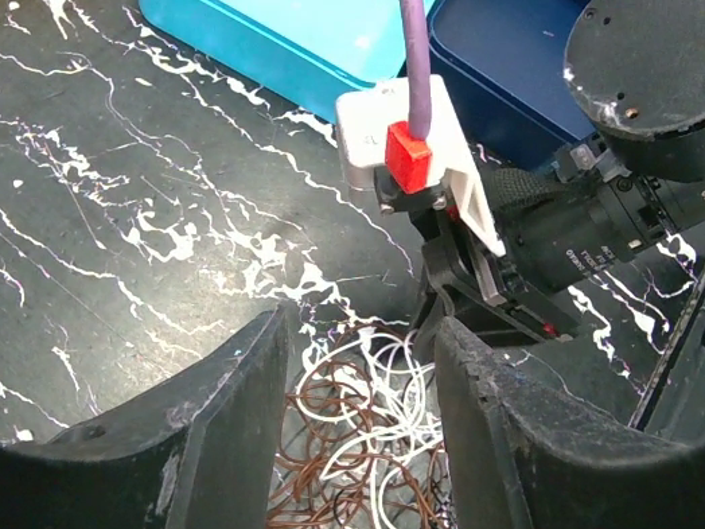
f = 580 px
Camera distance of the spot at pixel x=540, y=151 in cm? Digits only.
42
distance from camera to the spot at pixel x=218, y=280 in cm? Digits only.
36
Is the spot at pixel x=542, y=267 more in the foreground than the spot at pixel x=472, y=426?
No.
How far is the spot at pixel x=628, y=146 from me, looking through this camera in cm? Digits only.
18
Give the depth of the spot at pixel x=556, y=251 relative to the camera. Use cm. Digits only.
25
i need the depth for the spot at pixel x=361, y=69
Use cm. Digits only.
43
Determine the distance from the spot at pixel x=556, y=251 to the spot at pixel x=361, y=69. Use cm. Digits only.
24
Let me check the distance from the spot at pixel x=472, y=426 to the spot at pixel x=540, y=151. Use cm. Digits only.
36
